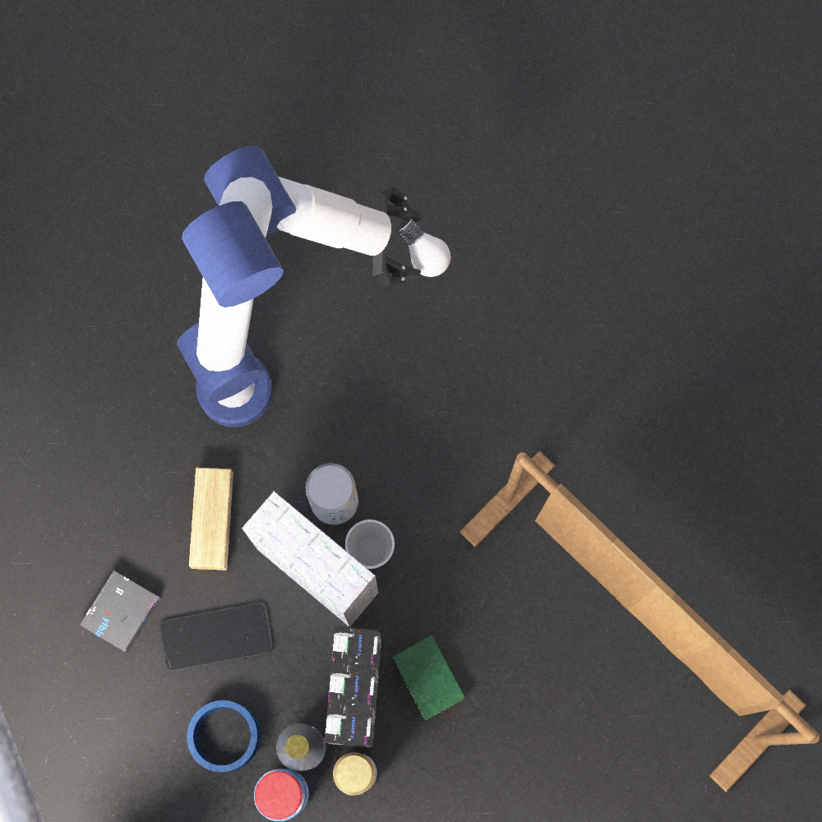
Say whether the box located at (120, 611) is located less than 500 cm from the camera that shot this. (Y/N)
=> Y
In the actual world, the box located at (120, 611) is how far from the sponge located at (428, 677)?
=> Around 43 cm
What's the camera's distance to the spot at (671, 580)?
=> Around 224 cm
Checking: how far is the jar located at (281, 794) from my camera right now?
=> Around 206 cm
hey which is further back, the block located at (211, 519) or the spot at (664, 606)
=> The block located at (211, 519)
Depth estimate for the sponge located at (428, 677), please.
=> Around 218 cm
